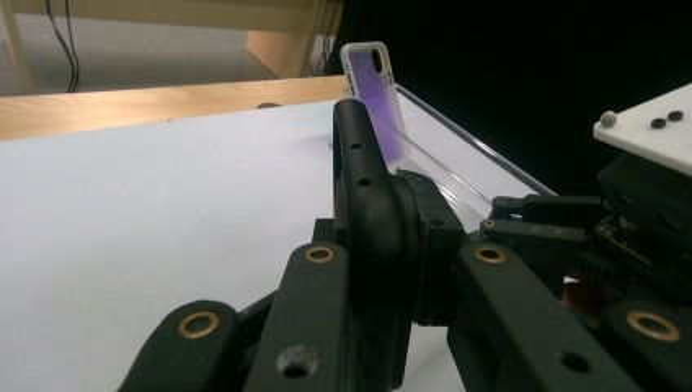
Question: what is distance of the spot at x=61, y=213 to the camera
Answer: The depth is 10.1 in.

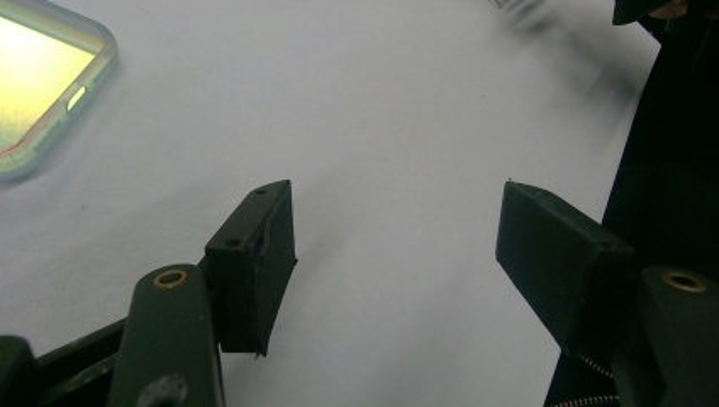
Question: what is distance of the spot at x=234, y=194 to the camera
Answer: The depth is 5.9 in.

